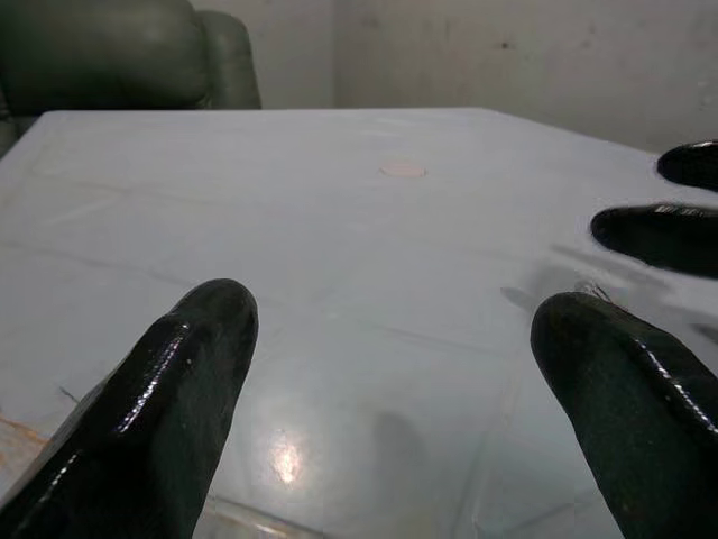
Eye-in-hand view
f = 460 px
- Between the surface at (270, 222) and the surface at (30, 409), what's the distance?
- Close to 8.1 inches.
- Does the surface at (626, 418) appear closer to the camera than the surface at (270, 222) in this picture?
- yes
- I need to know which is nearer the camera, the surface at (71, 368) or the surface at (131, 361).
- The surface at (131, 361) is nearer.
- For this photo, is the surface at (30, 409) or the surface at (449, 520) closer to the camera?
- The surface at (449, 520) is closer.
